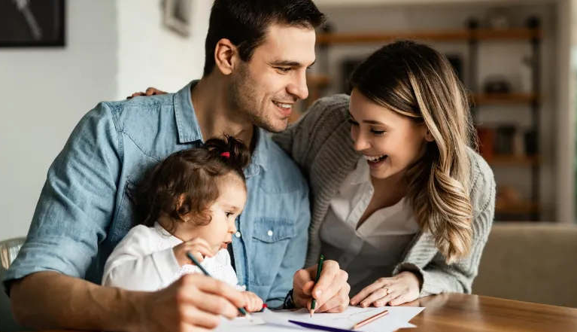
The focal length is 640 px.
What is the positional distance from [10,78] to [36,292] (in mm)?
2083

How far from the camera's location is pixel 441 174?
5.30ft

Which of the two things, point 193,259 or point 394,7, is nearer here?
point 193,259

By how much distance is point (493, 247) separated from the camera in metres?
2.68

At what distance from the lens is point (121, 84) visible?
298 centimetres

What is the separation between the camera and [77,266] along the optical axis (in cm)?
128

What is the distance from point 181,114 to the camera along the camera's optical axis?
161cm

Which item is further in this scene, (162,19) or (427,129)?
(162,19)

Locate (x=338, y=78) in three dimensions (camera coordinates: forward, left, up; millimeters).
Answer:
(7090, -559, 968)

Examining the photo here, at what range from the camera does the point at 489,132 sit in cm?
667

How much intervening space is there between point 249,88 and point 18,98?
1.74 metres

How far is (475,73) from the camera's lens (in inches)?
267

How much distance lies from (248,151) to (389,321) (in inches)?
23.8

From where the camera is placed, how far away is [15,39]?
9.54 feet

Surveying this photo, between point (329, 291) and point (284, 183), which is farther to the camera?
point (284, 183)

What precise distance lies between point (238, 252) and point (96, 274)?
35cm

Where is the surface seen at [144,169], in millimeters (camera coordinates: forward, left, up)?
(1505, 336, -7)

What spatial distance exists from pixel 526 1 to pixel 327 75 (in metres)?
2.19

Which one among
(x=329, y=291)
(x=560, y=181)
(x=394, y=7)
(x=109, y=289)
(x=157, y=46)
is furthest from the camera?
(x=394, y=7)

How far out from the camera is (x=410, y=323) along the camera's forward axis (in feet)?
3.96

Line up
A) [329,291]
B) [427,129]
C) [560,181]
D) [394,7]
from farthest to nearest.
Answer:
[394,7] > [560,181] > [427,129] > [329,291]

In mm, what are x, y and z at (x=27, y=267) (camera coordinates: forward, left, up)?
(1191, 481, -187)

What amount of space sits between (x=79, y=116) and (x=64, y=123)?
0.08m
